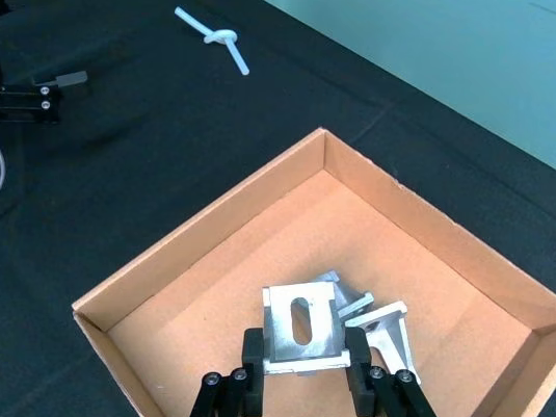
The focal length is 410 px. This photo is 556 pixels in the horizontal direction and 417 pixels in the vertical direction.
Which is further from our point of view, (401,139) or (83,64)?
(83,64)

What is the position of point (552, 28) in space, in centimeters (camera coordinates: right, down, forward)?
(35.7, -23.4, 53.4)

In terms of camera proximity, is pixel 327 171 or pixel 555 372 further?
pixel 327 171

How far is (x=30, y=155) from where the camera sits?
34.0 cm

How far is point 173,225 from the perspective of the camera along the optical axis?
11.87 inches

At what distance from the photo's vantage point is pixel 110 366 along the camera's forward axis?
8.20 inches

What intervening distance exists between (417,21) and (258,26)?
0.357 metres

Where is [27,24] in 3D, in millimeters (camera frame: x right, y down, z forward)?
(-277, -204, 448)

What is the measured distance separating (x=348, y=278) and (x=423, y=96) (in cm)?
19.7

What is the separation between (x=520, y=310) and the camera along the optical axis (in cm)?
25.0

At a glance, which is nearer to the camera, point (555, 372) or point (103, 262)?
point (555, 372)

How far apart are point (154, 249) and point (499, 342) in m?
0.216

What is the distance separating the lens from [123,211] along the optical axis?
0.308 m

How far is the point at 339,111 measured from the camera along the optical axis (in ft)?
1.193

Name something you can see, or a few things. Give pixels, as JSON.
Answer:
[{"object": "angle iron", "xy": [302, 327]}]

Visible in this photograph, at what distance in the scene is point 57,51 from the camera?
42.0cm

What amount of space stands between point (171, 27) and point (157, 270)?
0.300m

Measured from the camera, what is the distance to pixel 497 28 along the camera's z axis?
1.914 feet
